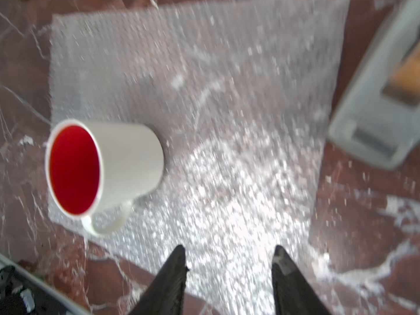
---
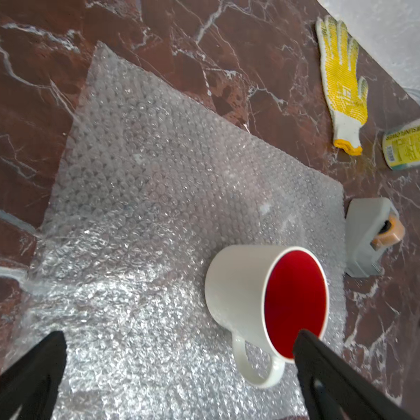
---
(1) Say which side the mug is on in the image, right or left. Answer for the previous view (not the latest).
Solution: left
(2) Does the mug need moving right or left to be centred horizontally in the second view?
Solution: left
